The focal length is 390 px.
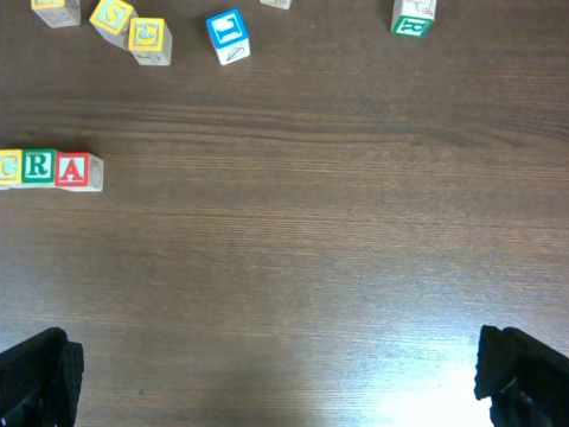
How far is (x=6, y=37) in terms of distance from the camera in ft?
1.18

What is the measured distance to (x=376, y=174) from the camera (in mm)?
361

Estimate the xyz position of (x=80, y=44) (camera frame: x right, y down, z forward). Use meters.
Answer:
(-0.201, -0.166, 0.361)

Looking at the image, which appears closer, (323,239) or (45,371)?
(45,371)

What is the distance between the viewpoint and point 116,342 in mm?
341

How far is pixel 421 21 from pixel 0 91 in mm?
403

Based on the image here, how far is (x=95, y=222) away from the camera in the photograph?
1.143 ft

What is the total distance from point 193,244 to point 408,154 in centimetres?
21.5

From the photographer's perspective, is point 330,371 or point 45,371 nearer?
point 45,371

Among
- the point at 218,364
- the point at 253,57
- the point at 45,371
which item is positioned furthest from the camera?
the point at 253,57

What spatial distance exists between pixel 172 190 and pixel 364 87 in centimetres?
20.5

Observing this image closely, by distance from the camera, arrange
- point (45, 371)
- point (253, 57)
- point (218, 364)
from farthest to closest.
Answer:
point (253, 57) → point (218, 364) → point (45, 371)

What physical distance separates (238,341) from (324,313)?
3.18 inches

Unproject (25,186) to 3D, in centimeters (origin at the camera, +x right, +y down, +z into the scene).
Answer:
(-23.7, -2.4, 33.5)

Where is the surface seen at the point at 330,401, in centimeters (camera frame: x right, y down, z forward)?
(4.0, 16.7, 34.4)

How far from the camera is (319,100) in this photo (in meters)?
0.36

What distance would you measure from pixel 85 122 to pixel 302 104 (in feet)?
0.68

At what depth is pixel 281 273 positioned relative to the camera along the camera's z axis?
351 mm

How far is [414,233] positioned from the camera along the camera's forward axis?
0.36 metres

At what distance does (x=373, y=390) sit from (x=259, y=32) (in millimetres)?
348

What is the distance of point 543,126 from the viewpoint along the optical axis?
1.215 feet

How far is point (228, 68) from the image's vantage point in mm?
364
